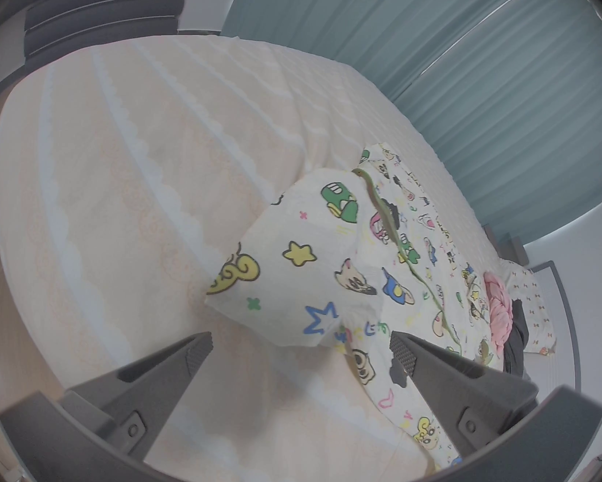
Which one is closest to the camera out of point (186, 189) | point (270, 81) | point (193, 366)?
point (193, 366)

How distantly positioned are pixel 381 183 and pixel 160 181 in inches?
9.68

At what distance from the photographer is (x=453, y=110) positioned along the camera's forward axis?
0.870 m

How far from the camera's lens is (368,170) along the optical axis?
22.6 centimetres

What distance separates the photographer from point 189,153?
0.137 metres

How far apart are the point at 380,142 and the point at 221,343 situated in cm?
48.0

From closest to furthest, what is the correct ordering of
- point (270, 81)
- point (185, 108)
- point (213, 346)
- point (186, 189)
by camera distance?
point (213, 346), point (186, 189), point (185, 108), point (270, 81)

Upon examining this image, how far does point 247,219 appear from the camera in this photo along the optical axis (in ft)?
0.465

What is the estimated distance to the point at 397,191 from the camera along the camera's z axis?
1.009 ft

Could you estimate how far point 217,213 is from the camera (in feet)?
0.430

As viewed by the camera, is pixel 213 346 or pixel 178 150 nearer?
pixel 213 346

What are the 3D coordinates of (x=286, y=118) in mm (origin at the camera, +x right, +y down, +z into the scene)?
(-20, -165, 227)

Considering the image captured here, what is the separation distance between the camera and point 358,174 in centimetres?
22.7

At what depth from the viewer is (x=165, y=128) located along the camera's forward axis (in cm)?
13.3

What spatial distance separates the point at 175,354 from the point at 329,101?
46.0 centimetres

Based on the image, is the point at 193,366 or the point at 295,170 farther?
the point at 295,170

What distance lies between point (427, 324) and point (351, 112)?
0.436 m

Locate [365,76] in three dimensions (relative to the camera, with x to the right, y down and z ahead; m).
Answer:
(0.443, -1.133, 1.008)

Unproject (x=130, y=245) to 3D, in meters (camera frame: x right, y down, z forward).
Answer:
(-0.105, 0.003, 0.092)

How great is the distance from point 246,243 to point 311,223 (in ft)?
0.187

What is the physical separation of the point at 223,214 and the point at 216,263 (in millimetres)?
38

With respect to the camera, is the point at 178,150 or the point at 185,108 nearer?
the point at 178,150

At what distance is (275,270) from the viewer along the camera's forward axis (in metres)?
0.122
